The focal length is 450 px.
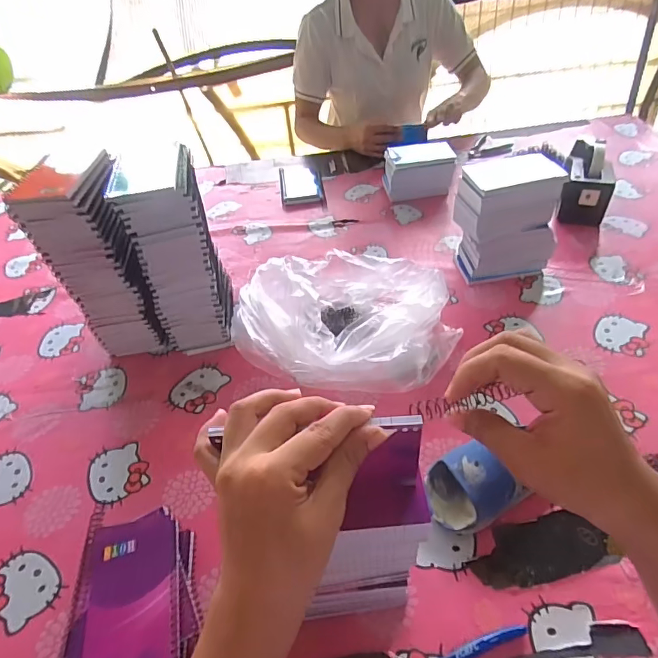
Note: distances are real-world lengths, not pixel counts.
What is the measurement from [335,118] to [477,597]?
132.1cm

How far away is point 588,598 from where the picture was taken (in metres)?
0.443

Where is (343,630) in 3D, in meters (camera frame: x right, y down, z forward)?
(0.014, 0.292, 0.436)

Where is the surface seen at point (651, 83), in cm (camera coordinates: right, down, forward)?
(128.1, -97.4, 178.8)

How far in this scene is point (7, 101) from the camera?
156.4 centimetres

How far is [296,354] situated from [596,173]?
0.667 metres

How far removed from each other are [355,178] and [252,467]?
3.219ft

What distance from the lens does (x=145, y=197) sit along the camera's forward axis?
21.21 inches

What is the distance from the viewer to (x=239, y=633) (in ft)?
0.729

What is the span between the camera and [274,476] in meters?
0.221

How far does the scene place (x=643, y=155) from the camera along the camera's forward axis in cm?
105.8

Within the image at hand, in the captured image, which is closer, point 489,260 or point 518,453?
point 518,453

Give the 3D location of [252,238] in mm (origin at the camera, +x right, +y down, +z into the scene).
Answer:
(-159, -190, 941)

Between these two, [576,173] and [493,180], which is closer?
[493,180]

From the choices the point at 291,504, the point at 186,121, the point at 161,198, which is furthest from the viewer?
the point at 186,121

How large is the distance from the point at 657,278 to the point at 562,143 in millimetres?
478

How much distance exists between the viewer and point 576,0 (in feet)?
5.123

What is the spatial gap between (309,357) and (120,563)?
1.015 feet

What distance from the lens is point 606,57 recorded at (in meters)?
1.697

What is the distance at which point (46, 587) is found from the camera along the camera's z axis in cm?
49.2

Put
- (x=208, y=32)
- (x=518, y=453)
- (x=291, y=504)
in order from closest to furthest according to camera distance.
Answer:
(x=291, y=504)
(x=518, y=453)
(x=208, y=32)

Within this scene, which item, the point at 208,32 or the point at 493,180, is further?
the point at 208,32

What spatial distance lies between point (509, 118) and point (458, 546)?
1.839m
